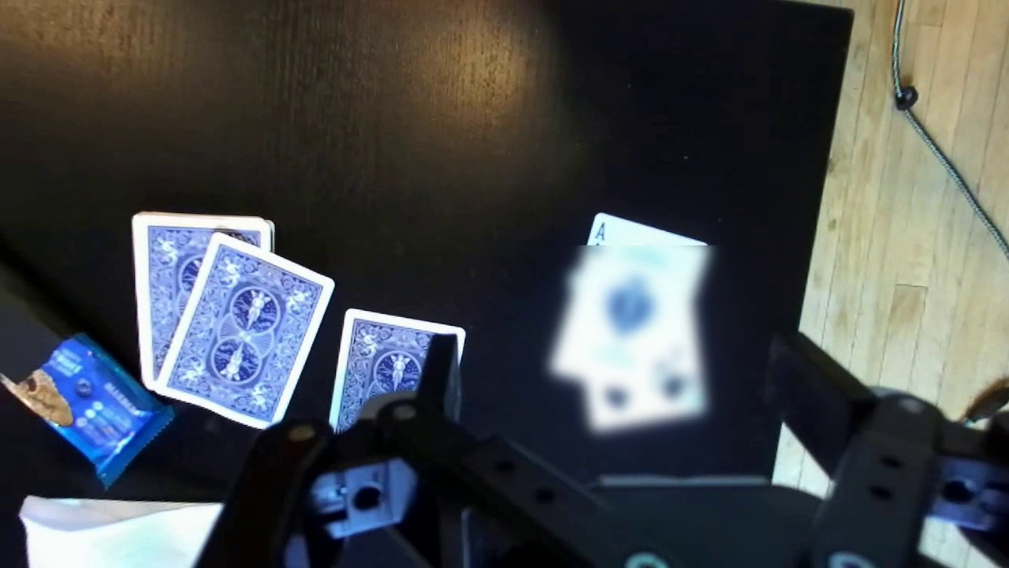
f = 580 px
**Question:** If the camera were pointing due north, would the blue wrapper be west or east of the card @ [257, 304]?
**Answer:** west

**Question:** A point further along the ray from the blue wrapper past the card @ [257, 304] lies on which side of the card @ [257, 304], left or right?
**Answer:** right

